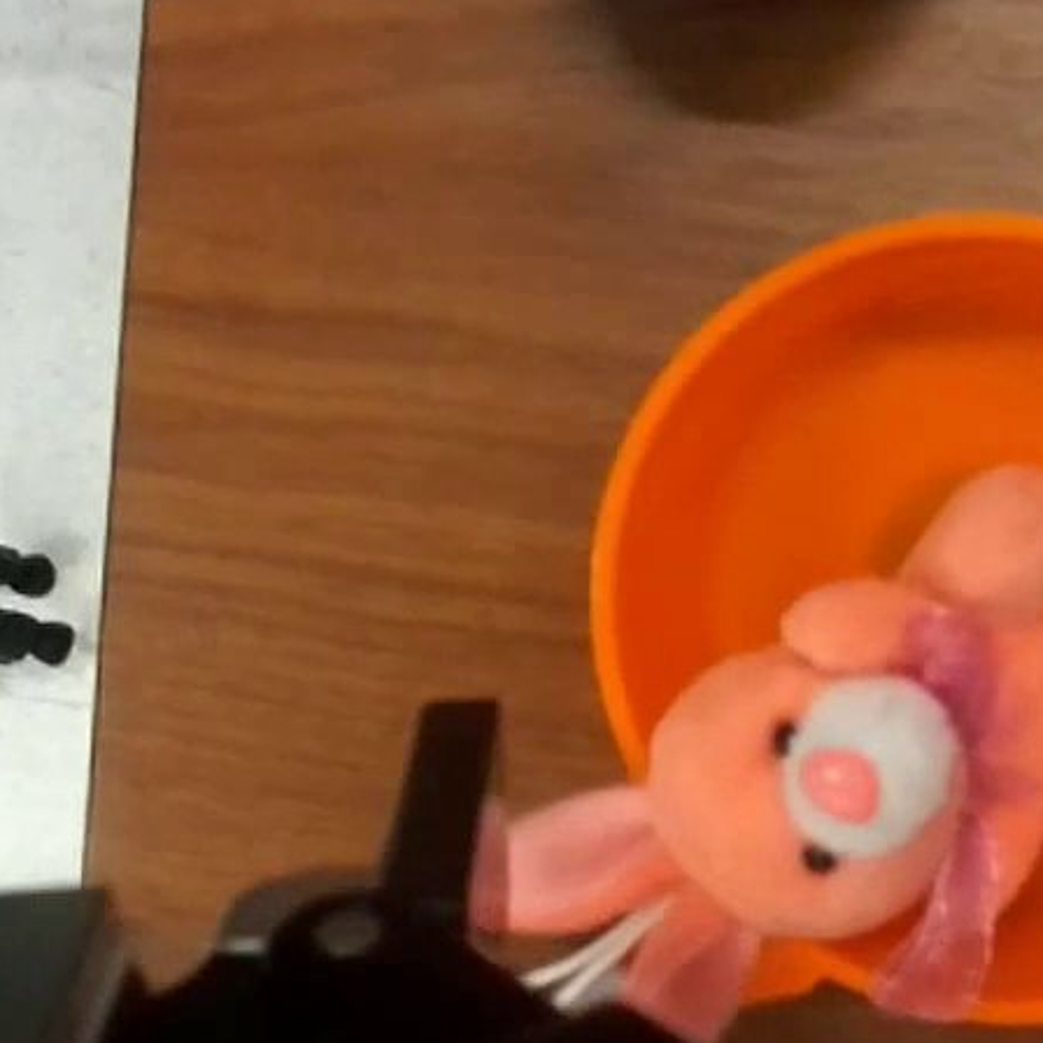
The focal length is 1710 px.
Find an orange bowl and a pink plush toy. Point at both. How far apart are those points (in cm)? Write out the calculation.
Orange bowl: at (969, 343), depth ≈ 21.1 cm
Pink plush toy: at (969, 715), depth ≈ 18.0 cm
Difference across the image ≈ 4.4 cm
Depth difference = 21.1 − 18.0 = 3.1 cm
Straight-line distance = √(difference across the image² + depth difference²) = √(4.4² + 3.1²) = 5.4 cm
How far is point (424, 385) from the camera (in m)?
0.241
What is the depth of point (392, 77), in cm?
24.1
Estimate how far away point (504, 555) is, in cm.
23.8
